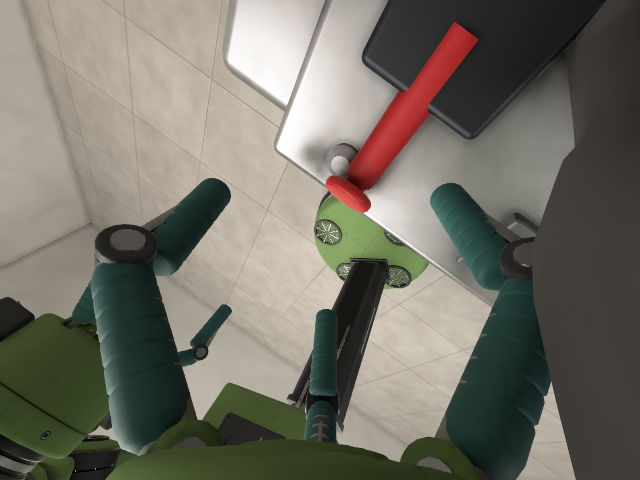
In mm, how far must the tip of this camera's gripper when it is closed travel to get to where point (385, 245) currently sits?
978

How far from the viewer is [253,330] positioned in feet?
8.716

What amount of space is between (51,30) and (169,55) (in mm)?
849

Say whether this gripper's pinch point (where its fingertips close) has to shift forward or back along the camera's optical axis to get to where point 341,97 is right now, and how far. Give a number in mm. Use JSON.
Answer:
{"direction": "forward", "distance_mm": 67}

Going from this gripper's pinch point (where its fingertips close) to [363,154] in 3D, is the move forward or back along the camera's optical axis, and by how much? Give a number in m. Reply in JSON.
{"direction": "forward", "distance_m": 0.063}

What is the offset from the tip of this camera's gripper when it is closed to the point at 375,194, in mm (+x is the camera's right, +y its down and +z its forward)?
(47, -44, 103)

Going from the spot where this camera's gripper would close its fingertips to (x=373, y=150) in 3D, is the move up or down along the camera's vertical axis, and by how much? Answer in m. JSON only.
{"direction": "up", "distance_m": 0.067}

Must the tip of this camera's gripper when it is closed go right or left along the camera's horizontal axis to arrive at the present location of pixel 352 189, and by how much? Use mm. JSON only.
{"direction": "right", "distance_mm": 21}

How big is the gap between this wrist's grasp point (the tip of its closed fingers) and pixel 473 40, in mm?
129

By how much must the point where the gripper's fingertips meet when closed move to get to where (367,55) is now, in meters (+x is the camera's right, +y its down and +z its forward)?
(0.025, -0.114, 0.025)

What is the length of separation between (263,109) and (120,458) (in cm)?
124.2

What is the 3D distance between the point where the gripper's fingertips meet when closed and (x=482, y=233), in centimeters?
7.0

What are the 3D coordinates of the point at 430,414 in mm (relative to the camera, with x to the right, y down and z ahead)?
(959, 1514, 2210)

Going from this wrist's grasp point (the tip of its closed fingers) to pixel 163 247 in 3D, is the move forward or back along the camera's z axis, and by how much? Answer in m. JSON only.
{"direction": "back", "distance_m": 0.056}

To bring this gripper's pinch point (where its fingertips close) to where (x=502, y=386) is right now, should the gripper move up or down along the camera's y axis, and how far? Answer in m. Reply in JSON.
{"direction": "down", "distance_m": 0.026}

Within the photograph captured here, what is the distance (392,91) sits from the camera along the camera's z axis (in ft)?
0.595

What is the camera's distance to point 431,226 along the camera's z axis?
229 millimetres

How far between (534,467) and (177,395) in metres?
3.197

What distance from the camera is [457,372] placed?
1.739 meters

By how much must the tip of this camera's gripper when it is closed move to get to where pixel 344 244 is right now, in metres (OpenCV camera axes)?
(0.107, 0.018, 1.027)
